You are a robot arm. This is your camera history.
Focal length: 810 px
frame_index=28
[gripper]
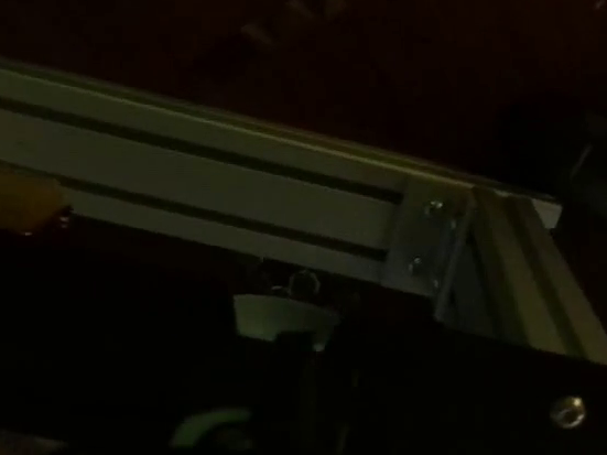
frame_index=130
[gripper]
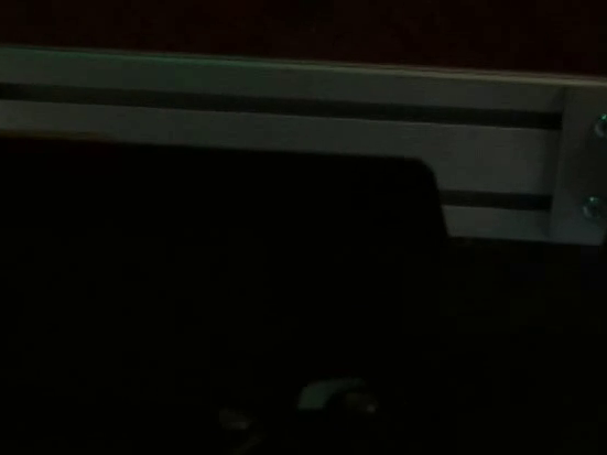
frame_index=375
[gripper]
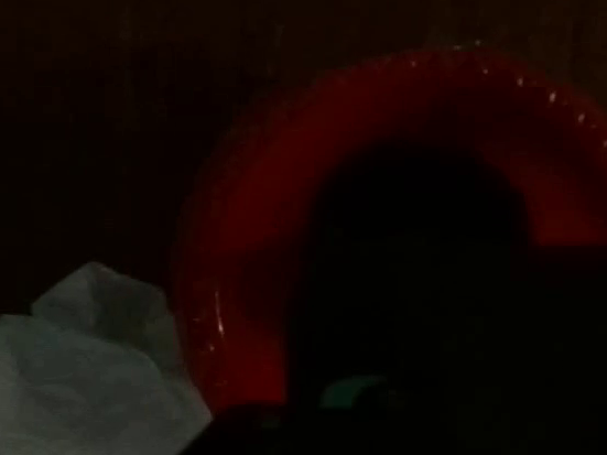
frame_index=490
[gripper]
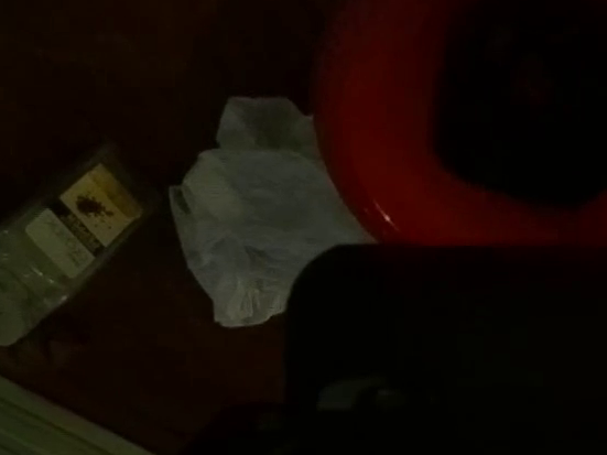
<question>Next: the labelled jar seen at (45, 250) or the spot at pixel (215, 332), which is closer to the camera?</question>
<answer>That would be the labelled jar seen at (45, 250).</answer>
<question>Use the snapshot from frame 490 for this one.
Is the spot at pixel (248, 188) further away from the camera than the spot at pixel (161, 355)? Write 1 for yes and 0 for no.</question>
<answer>0</answer>
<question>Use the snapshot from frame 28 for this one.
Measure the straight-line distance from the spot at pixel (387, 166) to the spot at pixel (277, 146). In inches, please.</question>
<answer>About 2.8in apart.</answer>
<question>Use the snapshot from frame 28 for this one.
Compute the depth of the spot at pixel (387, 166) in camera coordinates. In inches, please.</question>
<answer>Estimated at 19.8in.</answer>
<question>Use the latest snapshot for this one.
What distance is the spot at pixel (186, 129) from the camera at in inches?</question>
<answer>It's 15.5in away.</answer>
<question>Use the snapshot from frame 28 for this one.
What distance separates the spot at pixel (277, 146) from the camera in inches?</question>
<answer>Approximately 19.9in.</answer>
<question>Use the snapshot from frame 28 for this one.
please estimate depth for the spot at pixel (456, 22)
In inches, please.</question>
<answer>The camera is 20.2in from the spot at pixel (456, 22).</answer>
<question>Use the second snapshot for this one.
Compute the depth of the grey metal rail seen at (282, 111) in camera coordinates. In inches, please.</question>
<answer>Estimated at 15.5in.</answer>
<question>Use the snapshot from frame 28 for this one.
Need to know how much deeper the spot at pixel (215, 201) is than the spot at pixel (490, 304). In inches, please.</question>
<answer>Around 5.9in, I think.</answer>
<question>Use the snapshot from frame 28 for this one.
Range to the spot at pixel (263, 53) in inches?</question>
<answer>20.8in or so.</answer>
